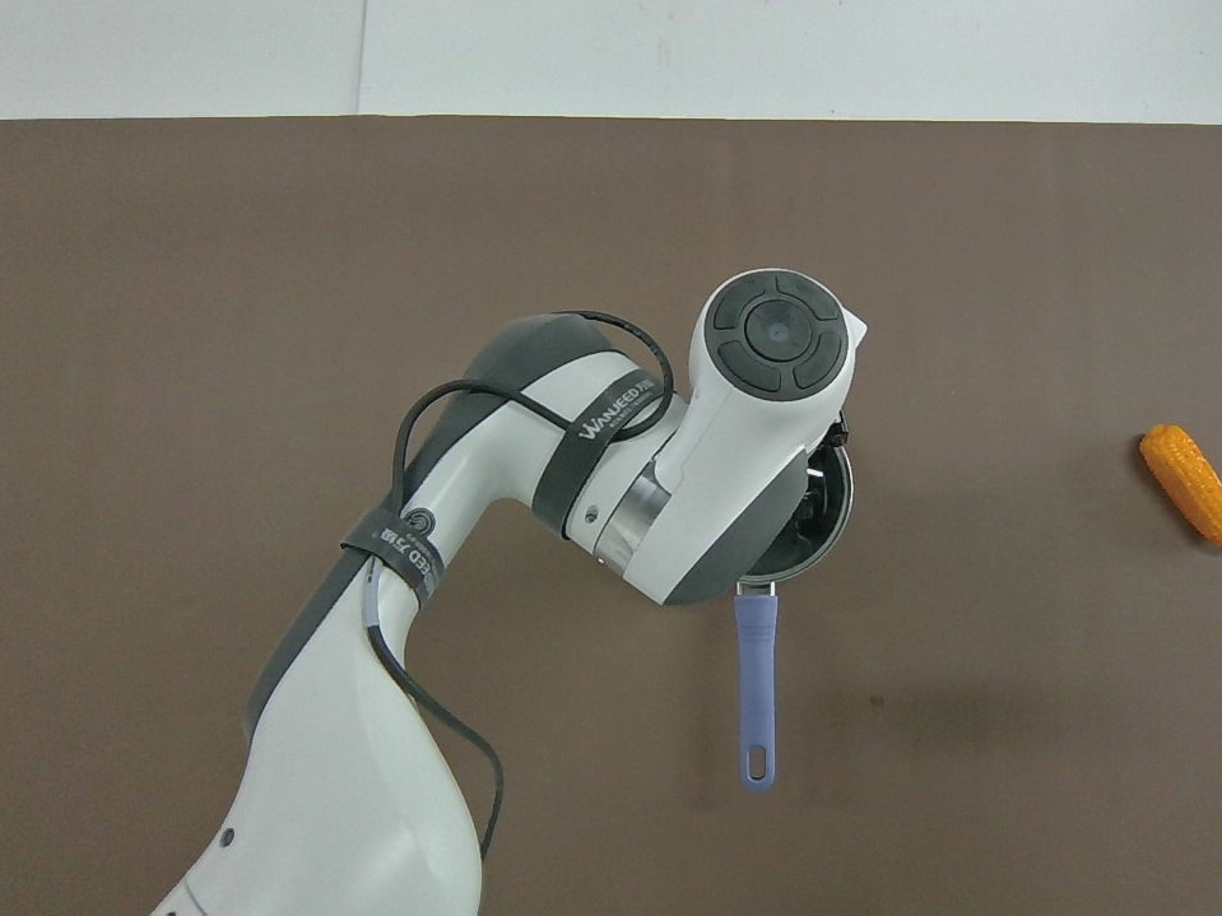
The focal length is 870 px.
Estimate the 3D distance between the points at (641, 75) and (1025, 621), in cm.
69.4
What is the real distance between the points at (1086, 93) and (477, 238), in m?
0.669
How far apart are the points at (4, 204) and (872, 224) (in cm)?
91.7
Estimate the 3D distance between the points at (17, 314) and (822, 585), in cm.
86.6
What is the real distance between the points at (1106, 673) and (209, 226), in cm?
101.7
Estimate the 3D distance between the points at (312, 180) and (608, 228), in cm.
31.6
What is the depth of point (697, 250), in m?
0.914
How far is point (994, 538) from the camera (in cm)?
87.4
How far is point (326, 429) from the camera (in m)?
0.873
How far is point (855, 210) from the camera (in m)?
0.923
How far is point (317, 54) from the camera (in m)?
0.937
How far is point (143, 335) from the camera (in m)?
0.889
